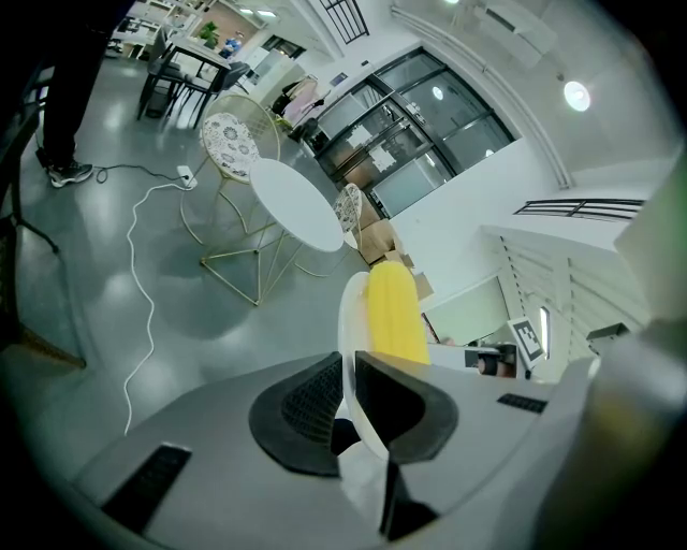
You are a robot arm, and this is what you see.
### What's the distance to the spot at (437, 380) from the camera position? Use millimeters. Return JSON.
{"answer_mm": 63}

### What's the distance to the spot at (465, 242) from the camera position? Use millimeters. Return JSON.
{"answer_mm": 3117}

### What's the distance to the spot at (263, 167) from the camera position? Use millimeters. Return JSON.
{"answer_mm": 508}

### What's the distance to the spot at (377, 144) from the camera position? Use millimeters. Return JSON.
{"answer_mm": 3298}

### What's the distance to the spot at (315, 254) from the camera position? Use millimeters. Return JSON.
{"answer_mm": 1712}

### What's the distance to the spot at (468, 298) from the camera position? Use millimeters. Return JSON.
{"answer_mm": 3417}

